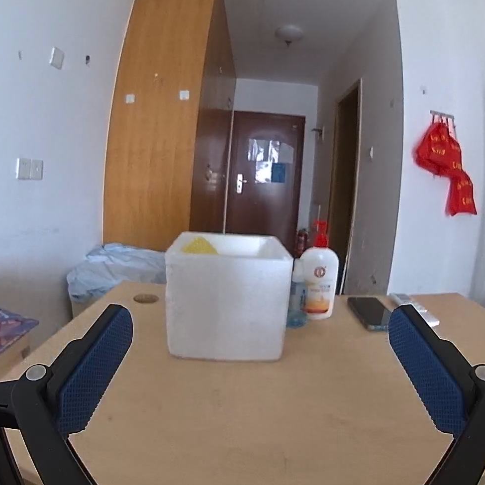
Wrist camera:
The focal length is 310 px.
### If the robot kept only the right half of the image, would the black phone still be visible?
yes

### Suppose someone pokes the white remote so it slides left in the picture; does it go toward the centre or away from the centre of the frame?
toward the centre

